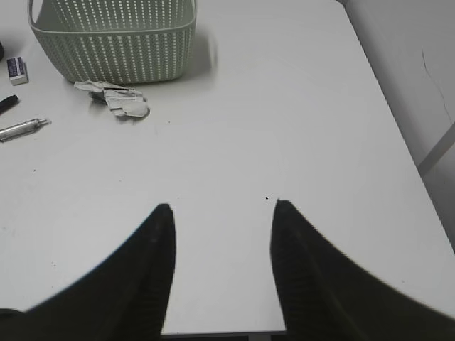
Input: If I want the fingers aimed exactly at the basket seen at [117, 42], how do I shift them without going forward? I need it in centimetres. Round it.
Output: Adjust 12 cm to the left and 3 cm up.
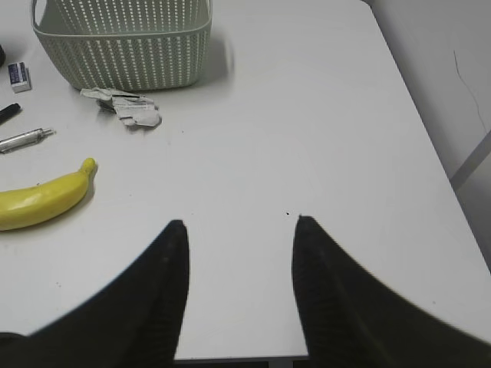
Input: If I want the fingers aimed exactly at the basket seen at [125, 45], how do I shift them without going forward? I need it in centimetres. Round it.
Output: Adjust 13 cm to the left and 3 cm up.
